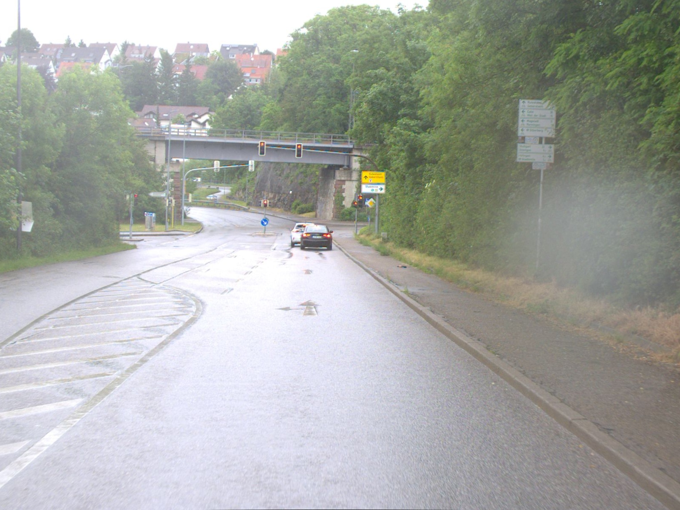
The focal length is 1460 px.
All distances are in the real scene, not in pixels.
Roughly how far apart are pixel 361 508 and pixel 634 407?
4627 mm

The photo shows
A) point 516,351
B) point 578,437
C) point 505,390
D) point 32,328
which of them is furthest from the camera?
point 32,328

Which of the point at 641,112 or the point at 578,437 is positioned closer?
the point at 578,437

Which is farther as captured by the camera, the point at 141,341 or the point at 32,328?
the point at 32,328

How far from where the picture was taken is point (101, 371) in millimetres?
14745

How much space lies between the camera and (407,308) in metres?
26.7

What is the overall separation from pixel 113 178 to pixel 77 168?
6.75 ft

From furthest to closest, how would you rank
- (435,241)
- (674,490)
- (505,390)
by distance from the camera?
1. (435,241)
2. (505,390)
3. (674,490)

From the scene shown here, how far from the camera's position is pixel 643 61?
2011 cm

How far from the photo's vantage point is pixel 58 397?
12.7 m

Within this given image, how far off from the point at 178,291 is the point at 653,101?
14237mm

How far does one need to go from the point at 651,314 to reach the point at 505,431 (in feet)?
34.1

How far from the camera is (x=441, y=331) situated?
21051 mm

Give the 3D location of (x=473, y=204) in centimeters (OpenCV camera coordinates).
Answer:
(467, -175, 5094)

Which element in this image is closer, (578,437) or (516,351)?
(578,437)

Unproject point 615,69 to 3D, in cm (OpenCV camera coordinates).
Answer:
(427, -285, 2258)

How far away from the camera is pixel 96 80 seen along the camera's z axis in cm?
6482

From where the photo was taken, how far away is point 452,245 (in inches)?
2166

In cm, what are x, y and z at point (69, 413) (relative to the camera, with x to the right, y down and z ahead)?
(-215, 125, 1155)

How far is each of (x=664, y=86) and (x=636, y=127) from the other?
4.28 feet

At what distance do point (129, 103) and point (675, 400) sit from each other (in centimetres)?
5519

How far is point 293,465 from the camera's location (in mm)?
9427

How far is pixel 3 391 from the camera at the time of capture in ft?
43.5
